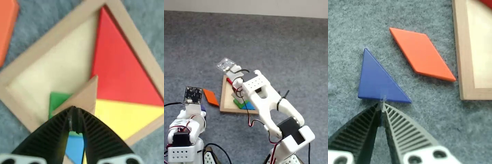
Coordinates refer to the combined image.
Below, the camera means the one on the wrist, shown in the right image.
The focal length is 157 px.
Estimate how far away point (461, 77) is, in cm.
12.8
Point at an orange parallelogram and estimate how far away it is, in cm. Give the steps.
Position in the image: (421, 59)
Edges: (409, 63), (434, 46)
Size in the image = √((434 - 409)² + (63 - 46)²) = 30 px
Actual size ≈ 2.5 cm
Depth = focal length × actual size / size in the image = 157 × 2.5 / 30 = 13.1 cm
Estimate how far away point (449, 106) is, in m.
0.13
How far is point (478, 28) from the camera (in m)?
0.14
